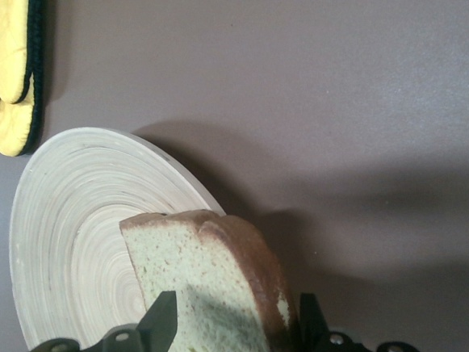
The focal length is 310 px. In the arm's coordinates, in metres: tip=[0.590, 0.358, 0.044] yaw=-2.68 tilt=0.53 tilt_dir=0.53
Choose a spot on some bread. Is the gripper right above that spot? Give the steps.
Bread: at (237, 338)
Where the gripper would land: (239, 308)
Gap right in the picture ≈ 0.008 m
Gap up in the picture ≈ -0.007 m
Picture right, in the arm's axes = (cos(yaw), sin(yaw)) = (cos(-2.68), sin(-2.68)) = (-0.895, -0.445)
Picture up, in the arm's axes = (-sin(yaw), cos(yaw)) = (0.445, -0.895)
Move = gap right * picture right + gap up * picture up = 0.008 * (-0.895, -0.445) + (-0.007) * (0.445, -0.895) = (-0.010, 0.003) m
New position = tip + move = (0.590, 0.358) + (-0.010, 0.003) = (0.580, 0.361) m
Distance to move = sqrt((-0.010)^2 + 0.003^2) = 0.010 m
Lined up (within 0.02 m)? 0.010 < 0.02, so yes
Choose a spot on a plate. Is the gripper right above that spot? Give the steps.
Plate: at (92, 178)
Where the gripper would land: (239, 308)
Gap right in the picture ≈ -0.150 m
Gap up in the picture ≈ 0.062 m
Picture right, in the arm's axes = (cos(yaw), sin(yaw)) = (cos(-2.68), sin(-2.68)) = (-0.895, -0.445)
Picture up, in the arm's axes = (-sin(yaw), cos(yaw)) = (0.445, -0.895)
Move = gap right * picture right + gap up * picture up = -0.150 * (-0.895, -0.445) + 0.062 * (0.445, -0.895) = (0.162, 0.011) m
New position = tip + move = (0.590, 0.358) + (0.162, 0.011) = (0.752, 0.369) m
Distance to move = sqrt(0.162^2 + 0.011^2) = 0.162 m
Lined up (within 0.02 m)? 0.162 >= 0.02, so no
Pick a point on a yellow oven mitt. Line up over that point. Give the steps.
Yellow oven mitt: at (20, 15)
Where the gripper would land: (239, 308)
Gap right in the picture ≈ -0.226 m
Gap up in the picture ≈ 0.195 m
Picture right, in the arm's axes = (cos(yaw), sin(yaw)) = (cos(-2.68), sin(-2.68)) = (-0.895, -0.445)
Picture up, in the arm's axes = (-sin(yaw), cos(yaw)) = (0.445, -0.895)
Move = gap right * picture right + gap up * picture up = -0.226 * (-0.895, -0.445) + 0.195 * (0.445, -0.895) = (0.289, -0.074) m
New position = tip + move = (0.590, 0.358) + (0.289, -0.074) = (0.879, 0.284) m
Distance to move = sqrt(0.289^2 + (-0.074)^2) = 0.298 m
Lined up before moving (within 0.02 m)? 0.298 >= 0.02, so no
